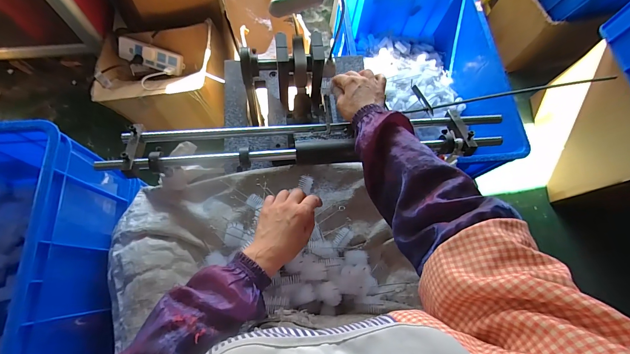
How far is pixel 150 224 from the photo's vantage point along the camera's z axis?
20.85 inches

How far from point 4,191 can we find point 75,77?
961 millimetres

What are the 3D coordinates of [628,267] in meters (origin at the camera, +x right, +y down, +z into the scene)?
(0.961, 0.277, 0.948)

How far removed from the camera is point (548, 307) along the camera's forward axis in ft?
0.761

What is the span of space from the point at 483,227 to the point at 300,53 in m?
0.409

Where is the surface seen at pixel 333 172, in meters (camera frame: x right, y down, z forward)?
(0.036, -0.008, 0.583)

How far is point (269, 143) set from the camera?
59.8 cm

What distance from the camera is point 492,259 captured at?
0.276 m

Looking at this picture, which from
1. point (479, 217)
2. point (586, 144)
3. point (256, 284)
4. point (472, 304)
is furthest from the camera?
point (586, 144)

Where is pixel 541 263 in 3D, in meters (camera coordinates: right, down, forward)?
(0.198, 0.075, 0.269)

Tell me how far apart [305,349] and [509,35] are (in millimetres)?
1538

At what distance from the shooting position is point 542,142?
4.131 ft

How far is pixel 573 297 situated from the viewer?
0.719 ft

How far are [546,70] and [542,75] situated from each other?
0.081ft

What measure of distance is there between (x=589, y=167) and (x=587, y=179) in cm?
4.2

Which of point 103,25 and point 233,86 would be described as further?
point 103,25

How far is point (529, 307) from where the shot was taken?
0.782 feet

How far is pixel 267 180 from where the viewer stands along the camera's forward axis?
551 millimetres

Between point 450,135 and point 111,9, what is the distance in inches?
57.24

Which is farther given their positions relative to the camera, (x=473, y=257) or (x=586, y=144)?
(x=586, y=144)

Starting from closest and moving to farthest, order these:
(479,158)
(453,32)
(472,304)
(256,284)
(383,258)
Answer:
(472,304), (256,284), (383,258), (479,158), (453,32)

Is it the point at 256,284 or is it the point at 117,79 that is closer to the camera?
the point at 256,284

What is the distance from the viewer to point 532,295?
0.231 m
